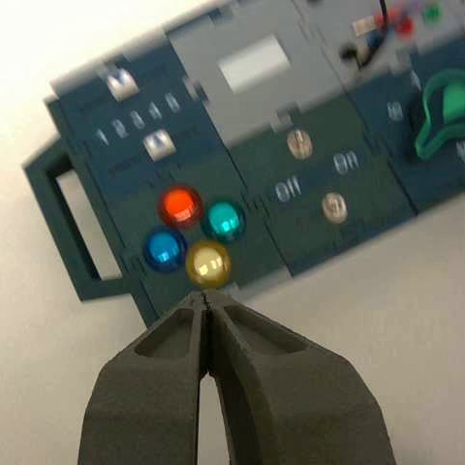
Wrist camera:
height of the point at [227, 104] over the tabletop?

8.7 centimeters.

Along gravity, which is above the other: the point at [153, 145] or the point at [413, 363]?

The point at [153, 145].

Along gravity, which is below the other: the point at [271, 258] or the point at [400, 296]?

The point at [400, 296].

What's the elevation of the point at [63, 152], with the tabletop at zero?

8.7 centimeters.

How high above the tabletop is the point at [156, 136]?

9.1 centimeters.

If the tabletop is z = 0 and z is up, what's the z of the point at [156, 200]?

8.7 centimeters.

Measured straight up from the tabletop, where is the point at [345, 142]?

8.8 centimeters.

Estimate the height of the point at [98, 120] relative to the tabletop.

8.8 centimeters.

